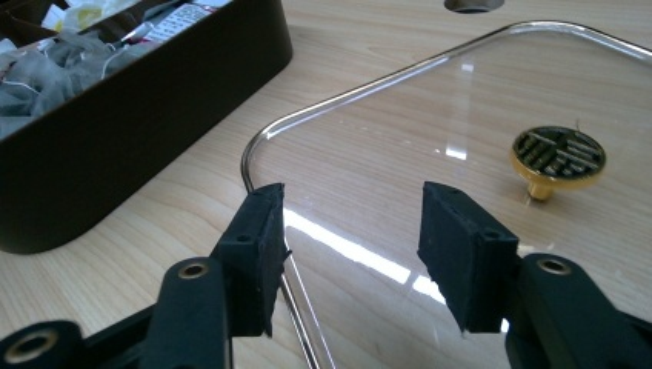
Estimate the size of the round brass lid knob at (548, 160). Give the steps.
Real span ≈ 3.3 cm
Endpoints: (518, 171), (598, 144)
Apparent span = √((598 − 518)² + (171 − 144)²) = 84 px
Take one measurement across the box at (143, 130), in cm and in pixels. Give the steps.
Real span ≈ 6.1 cm
Endpoints: (110, 76), (165, 166)
Apparent span = √((165 − 110)² + (166 − 76)²) = 105 px
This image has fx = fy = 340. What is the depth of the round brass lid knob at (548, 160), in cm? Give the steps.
Distance from the camera = focal length × real span / apparent span = 340 × 3.3 / 84 = 13.4 cm
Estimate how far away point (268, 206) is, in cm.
8.6
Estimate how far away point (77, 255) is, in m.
0.179
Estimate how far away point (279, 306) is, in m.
0.143
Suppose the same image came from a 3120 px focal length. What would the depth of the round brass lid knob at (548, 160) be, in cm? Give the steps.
Distance from the camera = focal length × real span / apparent span = 3120 × 3.3 / 84 = 122.6 cm
